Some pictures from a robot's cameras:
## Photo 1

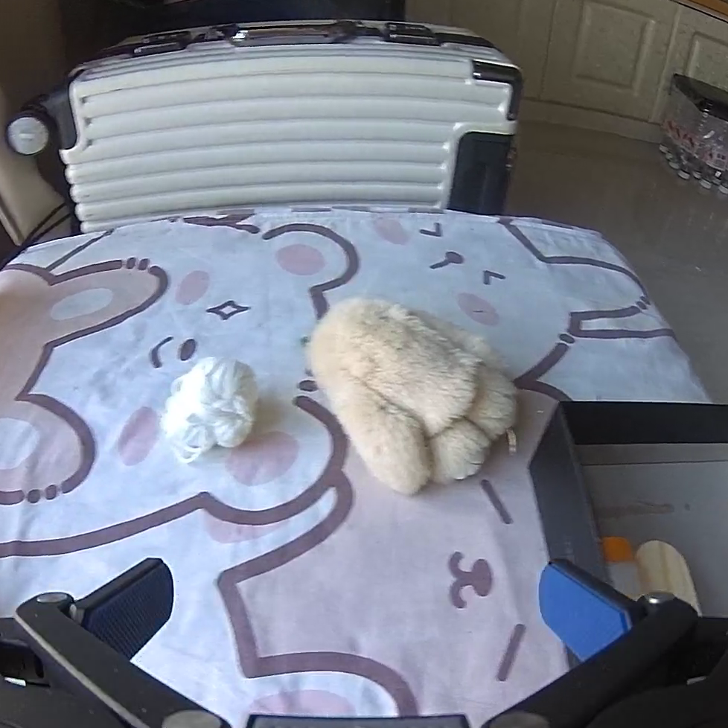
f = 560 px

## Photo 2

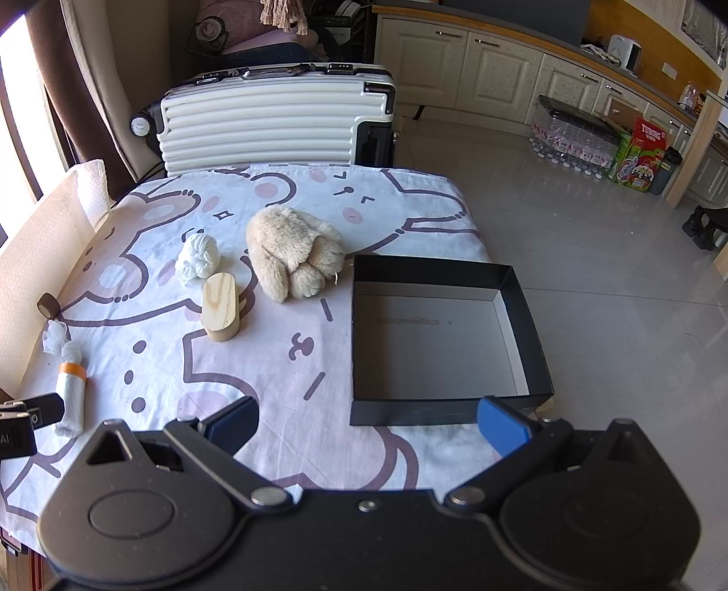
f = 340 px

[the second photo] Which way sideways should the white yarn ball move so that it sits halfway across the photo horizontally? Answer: Right
